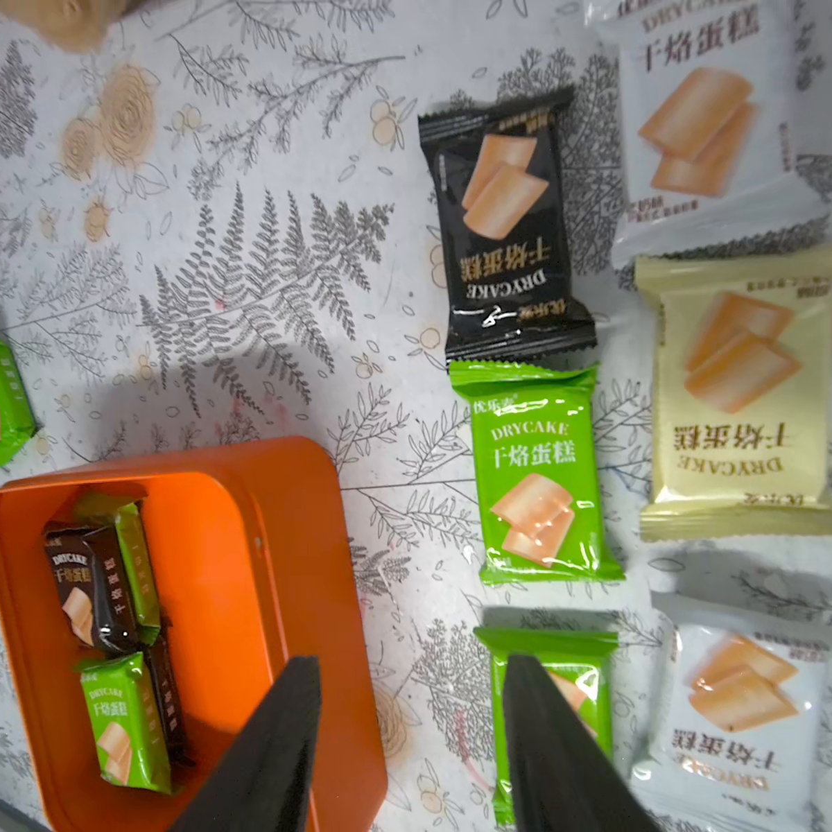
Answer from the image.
The up/down offset of the black packet @ <516, 313> from the tool axis, in the gripper's own frame, is 5 cm up.
Projected onto the approach axis, the distance from the fingertips to the black packet @ <516, 313> comes to 10 cm.
The left/right gap between the gripper fingers and the black packet @ <516, 313> measures 4 cm to the right.
